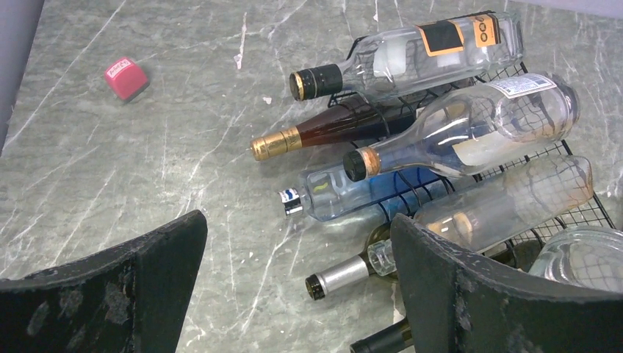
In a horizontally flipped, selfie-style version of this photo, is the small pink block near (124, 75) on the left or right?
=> right
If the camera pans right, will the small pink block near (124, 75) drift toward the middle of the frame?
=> no
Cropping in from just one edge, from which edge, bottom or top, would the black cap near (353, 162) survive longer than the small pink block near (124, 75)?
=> top
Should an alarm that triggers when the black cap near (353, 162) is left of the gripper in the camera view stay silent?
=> yes
